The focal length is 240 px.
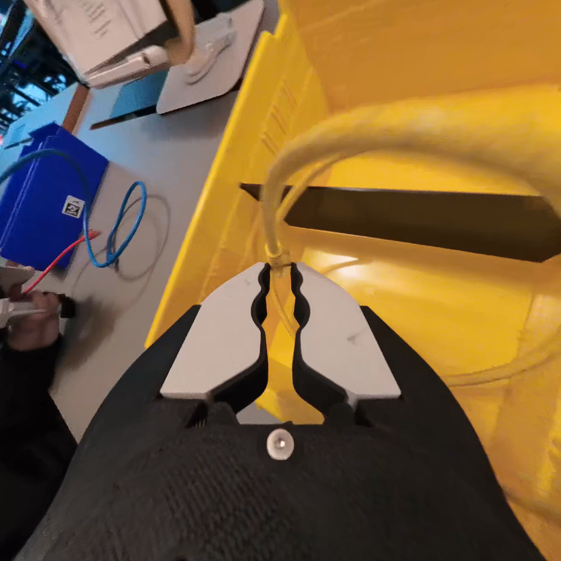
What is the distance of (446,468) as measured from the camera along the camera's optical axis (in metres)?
0.050

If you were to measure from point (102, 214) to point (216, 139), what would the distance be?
1.065 ft

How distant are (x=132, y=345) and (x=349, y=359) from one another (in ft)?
1.202

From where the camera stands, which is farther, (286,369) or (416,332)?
(286,369)

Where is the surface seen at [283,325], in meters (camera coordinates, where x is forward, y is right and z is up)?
(0.225, 0.003, -0.043)

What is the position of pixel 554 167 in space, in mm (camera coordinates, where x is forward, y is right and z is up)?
(41, 47, 19)

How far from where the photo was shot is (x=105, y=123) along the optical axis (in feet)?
2.071

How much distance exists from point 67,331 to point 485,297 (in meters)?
0.633

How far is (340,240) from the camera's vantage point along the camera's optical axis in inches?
8.38

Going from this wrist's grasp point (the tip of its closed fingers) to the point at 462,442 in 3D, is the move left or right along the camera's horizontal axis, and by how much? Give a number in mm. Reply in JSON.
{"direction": "right", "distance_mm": 41}

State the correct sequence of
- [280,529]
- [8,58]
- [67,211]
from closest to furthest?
[280,529]
[67,211]
[8,58]

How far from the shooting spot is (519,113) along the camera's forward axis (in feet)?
0.541

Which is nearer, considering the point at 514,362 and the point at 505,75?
the point at 514,362

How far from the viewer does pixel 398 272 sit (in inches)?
7.20

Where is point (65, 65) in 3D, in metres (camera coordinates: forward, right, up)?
(2.903, -2.647, 2.647)

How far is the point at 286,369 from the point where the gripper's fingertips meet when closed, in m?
0.105

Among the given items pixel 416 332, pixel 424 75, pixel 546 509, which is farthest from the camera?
pixel 424 75

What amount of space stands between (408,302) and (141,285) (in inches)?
14.31

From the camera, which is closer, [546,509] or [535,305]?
[546,509]

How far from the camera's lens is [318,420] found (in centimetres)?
14.5

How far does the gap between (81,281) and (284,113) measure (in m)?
0.512

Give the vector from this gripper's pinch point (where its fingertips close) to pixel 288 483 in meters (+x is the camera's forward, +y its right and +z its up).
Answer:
(-0.100, 0.001, -0.046)

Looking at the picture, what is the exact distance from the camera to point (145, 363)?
7.2cm

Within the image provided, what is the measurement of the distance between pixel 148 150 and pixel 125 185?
0.281 feet

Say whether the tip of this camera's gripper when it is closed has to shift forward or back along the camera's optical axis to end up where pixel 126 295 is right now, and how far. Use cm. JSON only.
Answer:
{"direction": "forward", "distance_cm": 23.5}

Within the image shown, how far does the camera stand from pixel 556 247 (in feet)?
0.403

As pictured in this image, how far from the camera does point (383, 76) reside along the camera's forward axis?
0.657ft
